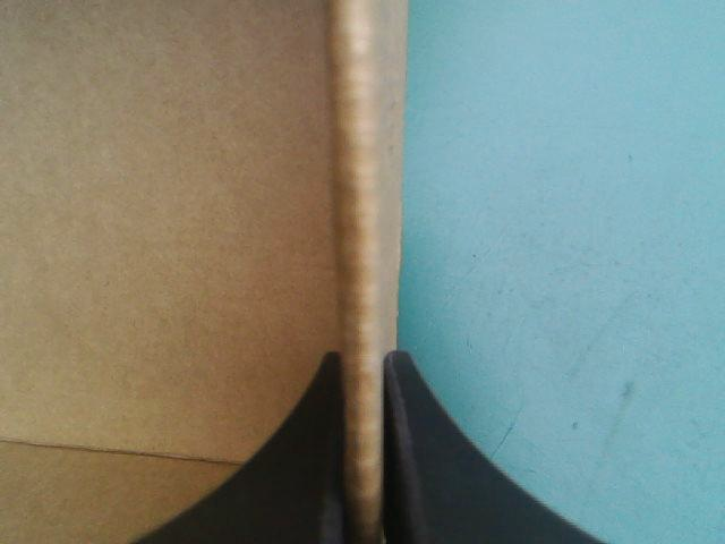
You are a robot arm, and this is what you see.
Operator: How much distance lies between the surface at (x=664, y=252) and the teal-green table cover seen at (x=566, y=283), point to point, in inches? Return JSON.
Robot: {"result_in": 2.4}
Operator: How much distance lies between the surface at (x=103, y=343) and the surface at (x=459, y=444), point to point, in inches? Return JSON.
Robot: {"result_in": 5.9}
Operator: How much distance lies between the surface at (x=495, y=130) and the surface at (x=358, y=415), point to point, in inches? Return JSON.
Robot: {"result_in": 12.4}
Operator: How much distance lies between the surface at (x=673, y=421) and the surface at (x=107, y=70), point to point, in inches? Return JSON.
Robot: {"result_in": 13.3}
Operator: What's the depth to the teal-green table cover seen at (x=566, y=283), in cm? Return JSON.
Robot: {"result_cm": 34.8}
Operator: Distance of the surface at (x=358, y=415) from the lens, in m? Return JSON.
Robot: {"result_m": 0.091}
